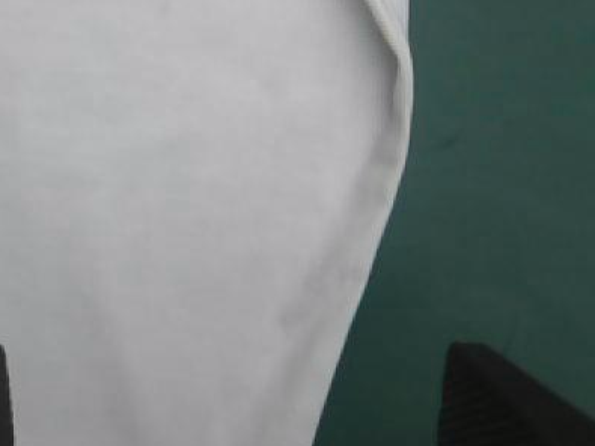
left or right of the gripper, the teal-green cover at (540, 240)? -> right
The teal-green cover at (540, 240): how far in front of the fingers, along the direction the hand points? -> 11.5 cm
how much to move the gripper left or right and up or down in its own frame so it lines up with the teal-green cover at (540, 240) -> right 10.2 cm, down 2.2 cm
